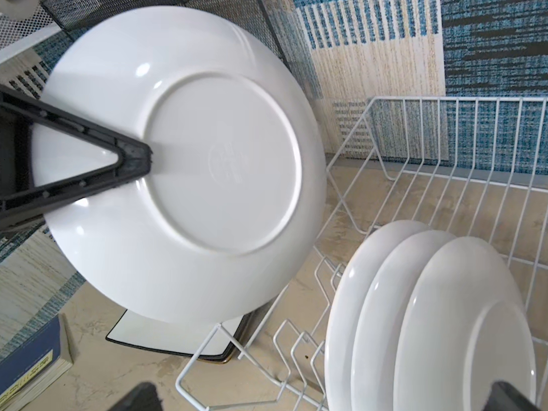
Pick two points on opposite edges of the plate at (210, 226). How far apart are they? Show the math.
True size ≈ 18.9 cm
Edges: (179, 7), (189, 322)
Size in pixels = √((189 - 179)² + (322 - 7)²) = 315 px
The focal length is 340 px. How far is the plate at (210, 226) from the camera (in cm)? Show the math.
Depth = focal length × true size / size in pixels = 340 × 18.9 / 315 = 20.4 cm
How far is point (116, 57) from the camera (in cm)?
19.1
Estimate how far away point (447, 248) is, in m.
0.25
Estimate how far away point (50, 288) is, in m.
0.68
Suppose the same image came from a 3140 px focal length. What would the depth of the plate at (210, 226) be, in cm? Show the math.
Depth = focal length × true size / size in pixels = 3140 × 18.9 / 315 = 188.4 cm
